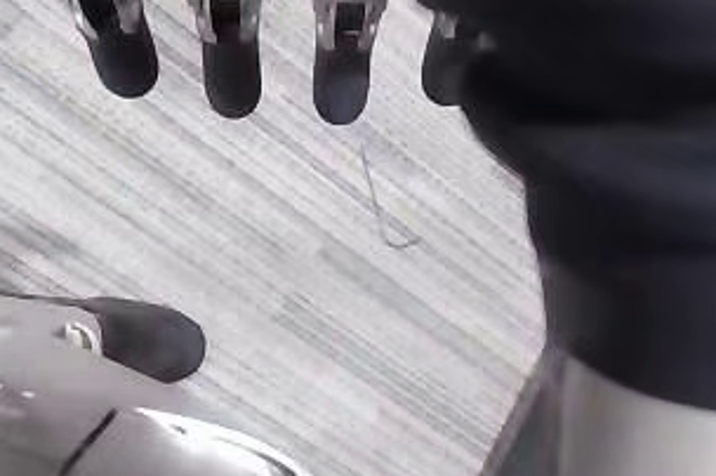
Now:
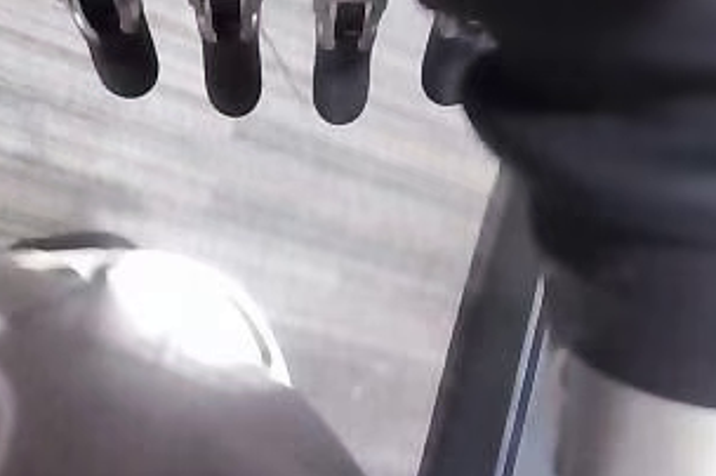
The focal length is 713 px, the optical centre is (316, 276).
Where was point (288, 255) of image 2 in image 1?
[337, 380]
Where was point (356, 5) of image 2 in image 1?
on the gripper
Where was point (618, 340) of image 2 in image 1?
on the gripper
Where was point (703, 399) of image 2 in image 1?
on the gripper
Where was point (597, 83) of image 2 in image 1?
on the gripper
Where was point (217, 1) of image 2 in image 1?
on the gripper
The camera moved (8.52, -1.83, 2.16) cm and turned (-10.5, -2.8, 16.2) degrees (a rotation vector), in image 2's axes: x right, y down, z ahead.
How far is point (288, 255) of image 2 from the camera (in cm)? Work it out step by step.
In image 1: (337, 380)
Lens distortion: small
Corrected for the turn = (337, 380) rotated by (10.5, 2.8, -16.2) degrees = (381, 236)
Disparity in x = 381 - 288 = 93 px
Pixels from centre = 381 - 316 = 65 px
Depth = (focal length * move right - pixels from centre * move ahead) / disparity = (713 * 8.52 - 65 * 2.16) / 93 = (6074.76 - 140.4) / 93 = 5934.36 / 93 = 63.8 cm
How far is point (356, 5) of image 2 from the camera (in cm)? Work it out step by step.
In image 1: it moves with the camera, so can't triangulate
Depth by eye ≈ 15.5 cm
